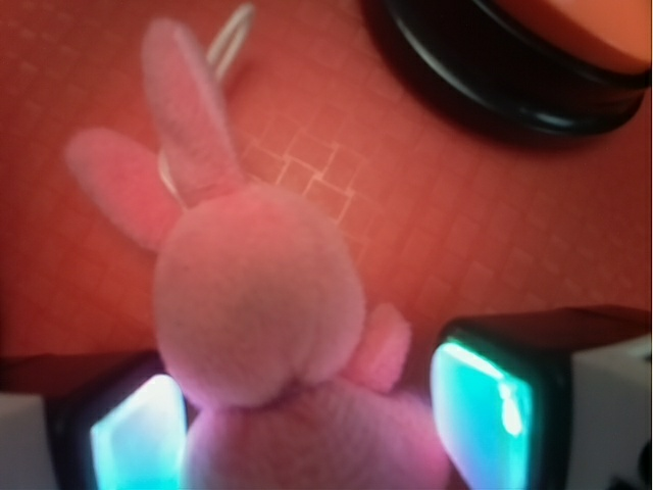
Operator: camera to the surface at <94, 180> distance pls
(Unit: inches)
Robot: The depth is 2.7 in.
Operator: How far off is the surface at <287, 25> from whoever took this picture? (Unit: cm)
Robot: Around 8.1 cm.
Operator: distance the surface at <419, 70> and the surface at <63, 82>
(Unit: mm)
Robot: Roughly 87 mm.
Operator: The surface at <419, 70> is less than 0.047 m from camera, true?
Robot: no
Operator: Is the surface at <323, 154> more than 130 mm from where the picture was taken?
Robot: no
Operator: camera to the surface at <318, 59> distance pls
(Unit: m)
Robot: I'd estimate 0.081 m.
